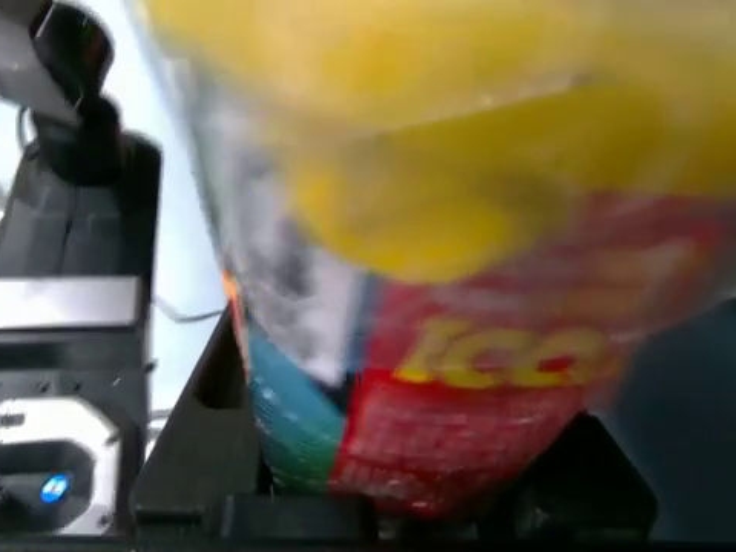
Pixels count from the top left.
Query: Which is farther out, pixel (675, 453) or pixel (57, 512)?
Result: Pixel (57, 512).
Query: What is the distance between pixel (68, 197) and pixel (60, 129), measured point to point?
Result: 2.5 inches.
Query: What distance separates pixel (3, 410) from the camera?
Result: 13.9 inches.
